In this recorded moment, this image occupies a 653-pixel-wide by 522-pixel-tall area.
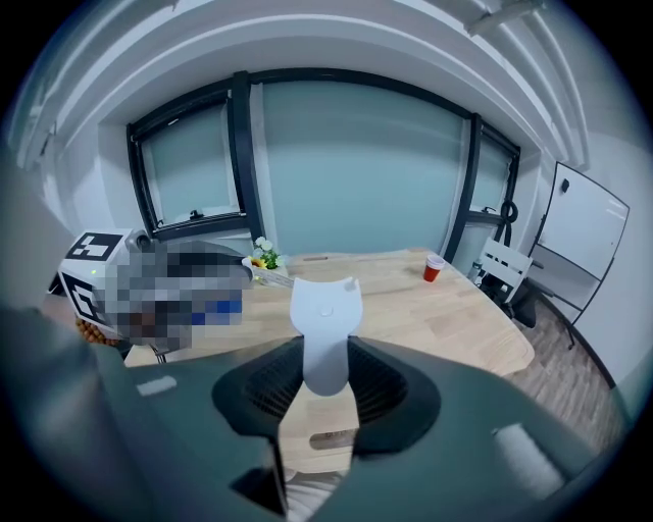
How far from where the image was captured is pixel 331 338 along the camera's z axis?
105 mm

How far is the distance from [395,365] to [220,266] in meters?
0.154

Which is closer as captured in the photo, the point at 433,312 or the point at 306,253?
the point at 433,312

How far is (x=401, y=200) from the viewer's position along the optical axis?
103.6 cm

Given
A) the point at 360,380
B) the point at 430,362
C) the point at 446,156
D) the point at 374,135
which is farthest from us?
the point at 446,156

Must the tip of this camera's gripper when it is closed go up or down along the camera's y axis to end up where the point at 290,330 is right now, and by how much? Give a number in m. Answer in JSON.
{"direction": "down", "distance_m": 0.146}

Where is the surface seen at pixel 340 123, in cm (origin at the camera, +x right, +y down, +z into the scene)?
(9.0, -83.3, 73.9)

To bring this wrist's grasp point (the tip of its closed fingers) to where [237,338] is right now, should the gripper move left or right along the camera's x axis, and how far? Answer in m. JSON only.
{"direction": "left", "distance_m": 0.248}

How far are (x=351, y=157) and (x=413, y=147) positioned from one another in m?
0.471

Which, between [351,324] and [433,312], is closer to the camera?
[351,324]

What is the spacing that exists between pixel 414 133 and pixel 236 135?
1.127m

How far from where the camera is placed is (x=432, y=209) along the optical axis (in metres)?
1.095

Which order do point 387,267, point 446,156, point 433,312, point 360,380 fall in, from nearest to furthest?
point 360,380 < point 433,312 < point 387,267 < point 446,156

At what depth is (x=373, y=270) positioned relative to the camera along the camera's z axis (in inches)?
26.15

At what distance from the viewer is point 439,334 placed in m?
0.367

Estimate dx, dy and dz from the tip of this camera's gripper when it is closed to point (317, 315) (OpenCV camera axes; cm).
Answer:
(0.1, -1.2, 0.8)

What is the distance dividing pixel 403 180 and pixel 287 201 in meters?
0.834

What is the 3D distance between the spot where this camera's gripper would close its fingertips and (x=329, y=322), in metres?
0.013

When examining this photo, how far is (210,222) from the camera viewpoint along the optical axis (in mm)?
877

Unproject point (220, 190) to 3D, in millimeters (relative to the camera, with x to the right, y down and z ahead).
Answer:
(-692, -477, 851)

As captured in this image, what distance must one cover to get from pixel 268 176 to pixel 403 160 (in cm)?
91.0

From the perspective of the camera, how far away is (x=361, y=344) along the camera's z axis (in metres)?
0.096

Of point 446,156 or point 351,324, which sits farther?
point 446,156

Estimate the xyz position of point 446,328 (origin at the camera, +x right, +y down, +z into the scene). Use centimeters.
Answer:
(37.5, 20.7, 38.1)

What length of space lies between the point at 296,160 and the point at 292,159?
0.026m

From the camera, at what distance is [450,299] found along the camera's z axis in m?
0.482

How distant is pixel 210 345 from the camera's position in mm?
354
